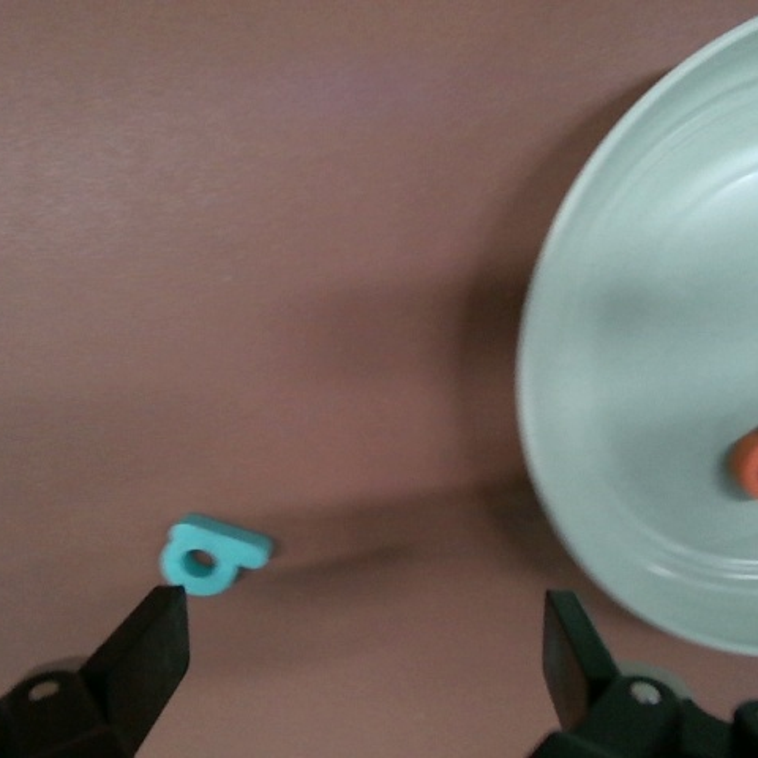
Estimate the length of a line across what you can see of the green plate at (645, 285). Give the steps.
Real span ≈ 18.0 cm
Edges: (714, 41), (714, 646)
Span in the image = 646 - 41 = 605 px
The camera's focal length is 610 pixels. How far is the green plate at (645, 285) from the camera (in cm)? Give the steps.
Distance from the camera = focal length · real span / span in the image = 610 · 18.0 / 605 = 18.1 cm
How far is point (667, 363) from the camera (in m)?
0.196
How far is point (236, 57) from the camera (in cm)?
17.7
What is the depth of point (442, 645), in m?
0.221
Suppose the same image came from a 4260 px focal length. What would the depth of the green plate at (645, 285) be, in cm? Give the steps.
Distance from the camera = focal length · real span / span in the image = 4260 · 18.0 / 605 = 126.7 cm
